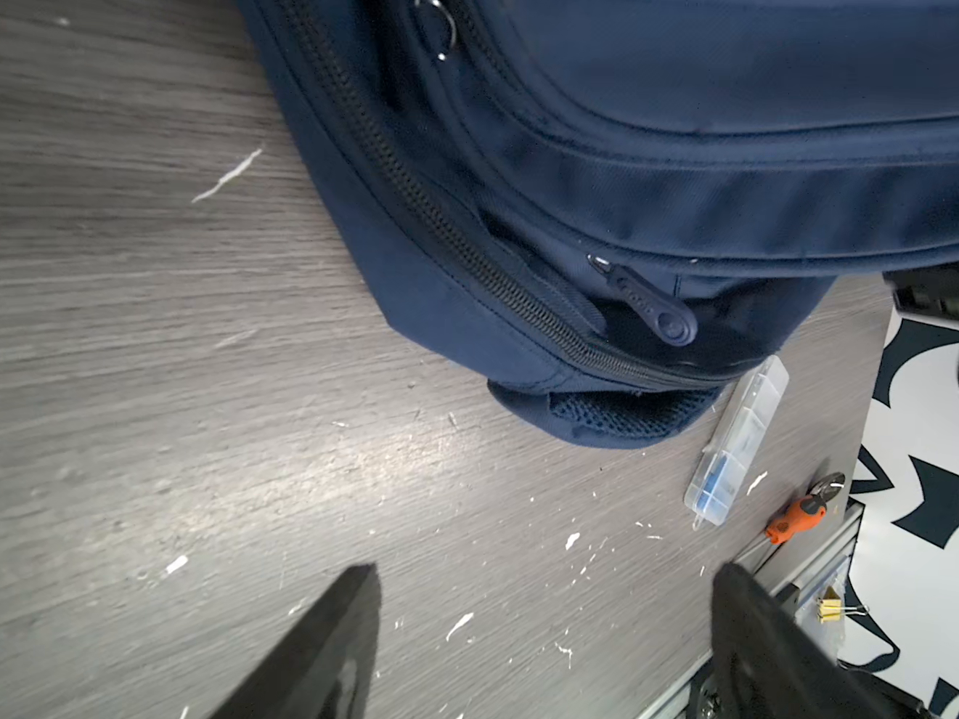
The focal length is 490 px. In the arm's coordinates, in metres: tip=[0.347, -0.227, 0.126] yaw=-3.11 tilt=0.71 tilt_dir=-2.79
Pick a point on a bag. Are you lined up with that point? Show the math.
Bag: at (630, 114)
Where the gripper would land if lowered straight down: (334, 406)
Error right in the picture ~ 0.057 m
Error up in the picture ~ 0.089 m
Picture right, in the arm's axes = (cos(yaw), sin(yaw)) = (cos(-3.11), sin(-3.11)) = (-1.000, -0.032)
Picture up, in the arm's axes = (-sin(yaw), cos(yaw)) = (0.032, -1.000)
Move = error right * picture right + error up * picture up = 0.057 * (-1.000, -0.032) + 0.089 * (0.032, -1.000) = (-0.054, -0.091) m
Target = tip + move = (0.347, -0.227) + (-0.054, -0.091) = (0.293, -0.318) m
Distance to move = sqrt((-0.054)**2 + (-0.091)**2) = 0.106 m
Lined up (within 0.02 m)? 0.106 >= 0.02, so no
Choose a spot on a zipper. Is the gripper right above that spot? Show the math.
Zipper: at (586, 353)
Where the gripper would land if lowered straight down: (334, 406)
Error right in the picture ~ 0.060 m
Error up in the picture ~ 0.023 m
Picture right, in the arm's axes = (cos(yaw), sin(yaw)) = (cos(-3.11), sin(-3.11)) = (-1.000, -0.032)
Picture up, in the arm's axes = (-sin(yaw), cos(yaw)) = (0.032, -1.000)
Move = error right * picture right + error up * picture up = 0.060 * (-1.000, -0.032) + 0.023 * (0.032, -1.000) = (-0.059, -0.025) m
Target = tip + move = (0.347, -0.227) + (-0.059, -0.025) = (0.288, -0.252) m
Distance to move = sqrt((-0.059)**2 + (-0.025)**2) = 0.064 m
Lined up (within 0.02 m)? 0.064 >= 0.02, so no
